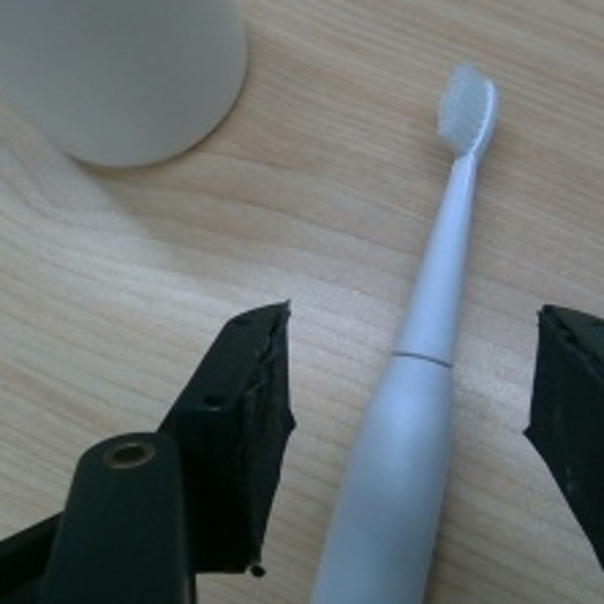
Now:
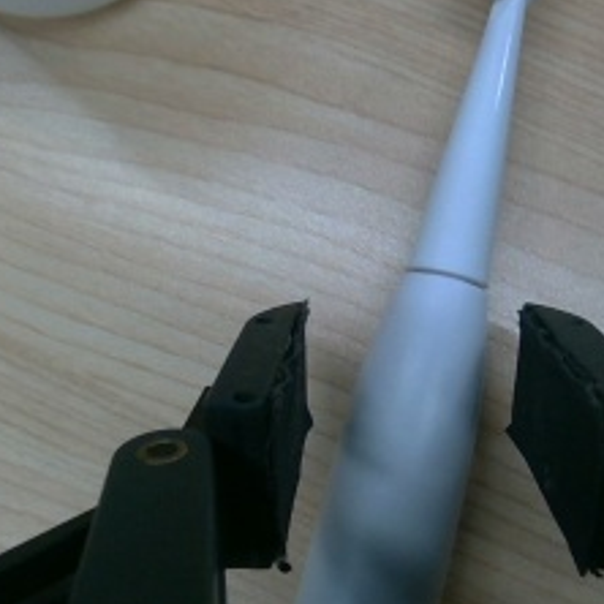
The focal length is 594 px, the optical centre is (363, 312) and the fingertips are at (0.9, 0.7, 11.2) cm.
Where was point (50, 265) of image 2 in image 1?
[117, 350]
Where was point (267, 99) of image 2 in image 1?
[288, 225]
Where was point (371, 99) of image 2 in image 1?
[366, 226]
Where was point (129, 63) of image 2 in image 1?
[184, 199]
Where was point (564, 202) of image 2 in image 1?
[512, 303]
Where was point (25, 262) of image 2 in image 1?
[98, 348]
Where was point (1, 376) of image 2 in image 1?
[75, 438]
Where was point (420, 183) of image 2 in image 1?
[403, 289]
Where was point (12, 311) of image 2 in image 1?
[86, 386]
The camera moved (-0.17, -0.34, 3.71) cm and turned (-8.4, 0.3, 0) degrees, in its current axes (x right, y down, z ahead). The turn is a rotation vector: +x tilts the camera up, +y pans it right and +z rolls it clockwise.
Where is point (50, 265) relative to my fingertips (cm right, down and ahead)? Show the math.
Same point in image 1: (117, 350)
Lens distortion: small
Without the rotation = (117, 350) rotated by (8.4, -0.3, 0) degrees = (113, 263)
Parallax in x = 113 - 50 = 63 px
Pixels from centre = 113 - 363 = -250 px
Depth = (focal length * move right - pixels from centre * move ahead) / parallax = (594 * (-0.17) - (-250) * 3.71) / 63 = (-100.98 - (-927.5)) / 63 = 826.52 / 63 = 13.1 cm
Right of the camera = (x - centre x) * depth / focal length = (50 - 363) * 13.1 / 594 = -6.9 cm
Down from the camera = (y - centre y) * depth / focal length = (265 - 312) * 13.1 / 594 = -1.0 cm
Offset = (right, down, depth) - fingertips = (-6.9, -1.0, 13.1) - (0.9, 0.7, 11.2) = (-7.8, -1.7, 1.9) cm
Is that point where the fingertips would close? no
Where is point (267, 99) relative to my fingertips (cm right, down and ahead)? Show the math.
Same point in image 1: (288, 225)
Lens distortion: small
Without the rotation = (288, 225) rotated by (8.4, -0.3, 0) degrees = (282, 133)
Parallax in y = 133 - 99 = 34 px
Pixels from centre = 133 - 312 = -179 px
Depth = (focal length * move down - pixels from centre * move ahead) / parallax = (594 * (-0.34) - (-179) * 3.71) / 34 = (-201.96 - (-664.09)) / 34 = 462.13 / 34 = 13.6 cm
Right of the camera = (x - centre x) * depth / focal length = (267 - 363) * 13.6 / 594 = -2.2 cm
Down from the camera = (y - centre y) * depth / focal length = (99 - 312) * 13.6 / 594 = -4.9 cm
Offset = (right, down, depth) - fingertips = (-2.2, -4.9, 13.6) - (0.9, 0.7, 11.2) = (-3.1, -5.6, 2.4) cm
Is that point where the fingertips would close? no
